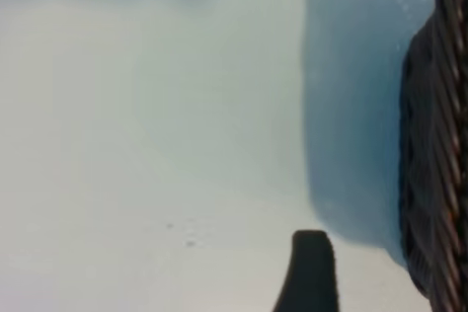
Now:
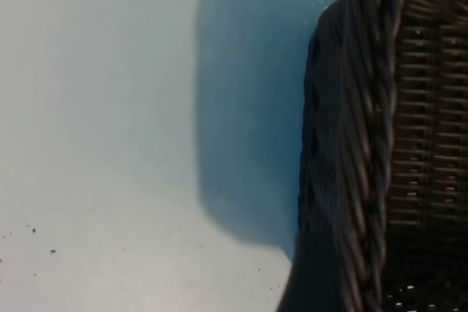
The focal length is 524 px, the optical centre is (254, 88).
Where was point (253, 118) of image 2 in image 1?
[354, 130]
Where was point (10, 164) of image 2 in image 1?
[158, 169]
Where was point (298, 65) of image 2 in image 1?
[392, 83]
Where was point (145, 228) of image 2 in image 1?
[265, 225]
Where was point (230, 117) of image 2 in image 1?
[334, 129]
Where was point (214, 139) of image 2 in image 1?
[320, 148]
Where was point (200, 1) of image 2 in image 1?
[305, 30]
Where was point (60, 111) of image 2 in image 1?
[195, 125]
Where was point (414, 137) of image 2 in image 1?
out of view
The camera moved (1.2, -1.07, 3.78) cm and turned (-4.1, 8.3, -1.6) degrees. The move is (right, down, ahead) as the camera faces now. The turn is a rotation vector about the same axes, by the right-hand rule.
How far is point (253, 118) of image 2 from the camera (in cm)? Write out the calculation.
Same point in image 1: (354, 130)
Lens distortion: small
Without the rotation = (354, 130) rotated by (4.1, -8.3, 1.6) degrees = (276, 94)
Parallax in y = 94 - 118 = -24 px
Pixels from centre = 94 - 88 = 6 px
Depth = (focal length * move down - pixels from centre * move ahead) / parallax = (524 * (-1.07) - 6 * 3.78) / (-24) = (-560.68 - 22.68) / (-24) = -583.36 / (-24) = 24.3 cm
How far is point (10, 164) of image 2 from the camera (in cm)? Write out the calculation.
Same point in image 1: (158, 169)
Lens distortion: small
Without the rotation = (158, 169) rotated by (4.1, -8.3, 1.6) degrees = (76, 129)
Parallax in x = 76 - 10 = 66 px
Pixels from centre = 76 - 254 = -178 px
Depth = (focal length * move right - pixels from centre * move ahead) / parallax = (524 * 1.2 - (-178) * 3.78) / 66 = (628.8 - (-672.84)) / 66 = 1301.64 / 66 = 19.7 cm
